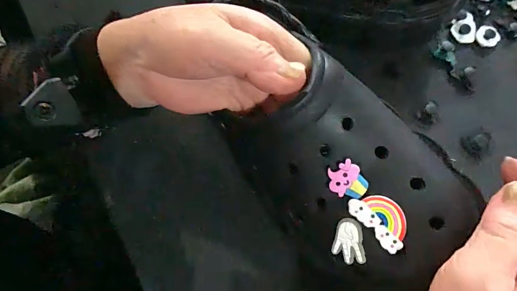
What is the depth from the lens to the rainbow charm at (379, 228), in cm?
19.0
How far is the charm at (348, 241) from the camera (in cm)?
20.3
